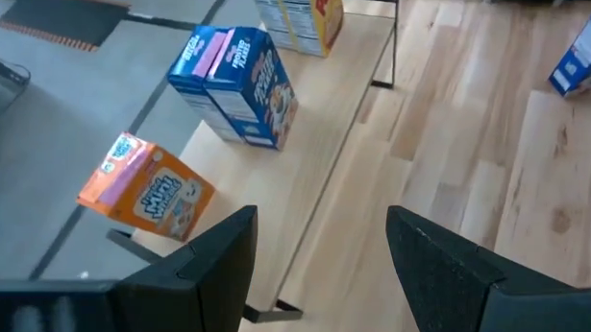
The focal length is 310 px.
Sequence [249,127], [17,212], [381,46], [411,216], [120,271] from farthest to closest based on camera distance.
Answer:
[17,212] > [120,271] > [381,46] > [249,127] > [411,216]

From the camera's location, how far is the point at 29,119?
216.9cm

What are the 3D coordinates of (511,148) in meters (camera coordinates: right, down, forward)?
(0.319, -0.026, 0.452)

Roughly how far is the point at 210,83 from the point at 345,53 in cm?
20.9

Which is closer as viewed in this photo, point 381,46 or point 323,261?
point 381,46

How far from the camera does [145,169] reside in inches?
10.52

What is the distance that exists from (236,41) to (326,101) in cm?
14.2

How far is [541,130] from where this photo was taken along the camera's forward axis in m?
0.45

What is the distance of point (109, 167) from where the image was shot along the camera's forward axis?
0.870 feet

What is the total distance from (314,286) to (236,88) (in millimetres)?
304

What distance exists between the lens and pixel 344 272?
1.442ft

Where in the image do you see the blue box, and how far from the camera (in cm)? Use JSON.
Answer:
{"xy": [237, 83], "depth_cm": 27.1}

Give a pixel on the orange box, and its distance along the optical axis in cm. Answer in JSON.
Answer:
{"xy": [146, 187], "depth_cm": 27.4}

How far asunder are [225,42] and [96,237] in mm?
1714

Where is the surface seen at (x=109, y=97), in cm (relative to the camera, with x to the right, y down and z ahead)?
(-123.4, -45.5, 205.2)

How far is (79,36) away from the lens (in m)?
2.43

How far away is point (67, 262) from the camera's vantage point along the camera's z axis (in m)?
1.60

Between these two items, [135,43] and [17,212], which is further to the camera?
[135,43]

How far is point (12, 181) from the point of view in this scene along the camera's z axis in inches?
76.74
